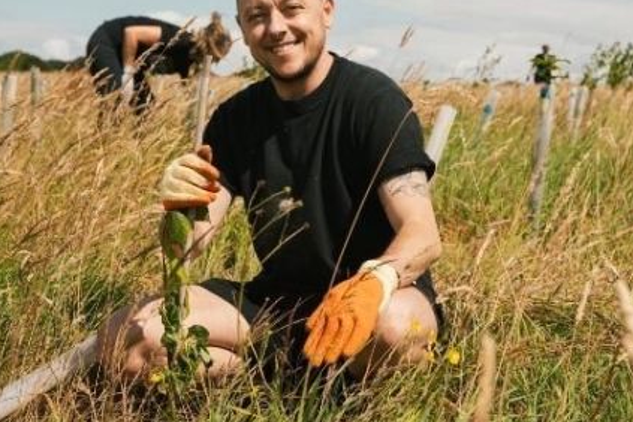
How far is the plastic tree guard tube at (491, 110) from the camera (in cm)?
551.6
